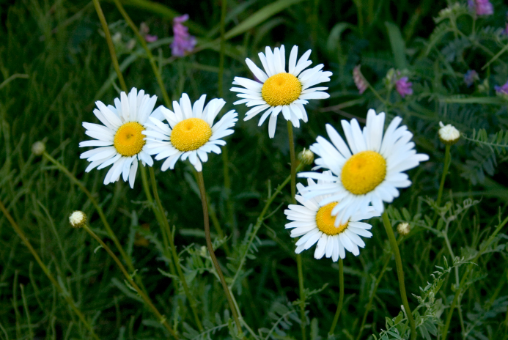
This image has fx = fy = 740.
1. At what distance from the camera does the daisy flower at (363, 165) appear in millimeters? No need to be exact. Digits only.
279
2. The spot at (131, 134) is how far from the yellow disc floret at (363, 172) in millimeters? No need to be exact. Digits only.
114
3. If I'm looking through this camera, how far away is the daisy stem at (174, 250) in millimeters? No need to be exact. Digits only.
354
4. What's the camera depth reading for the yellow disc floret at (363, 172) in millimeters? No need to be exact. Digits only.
278
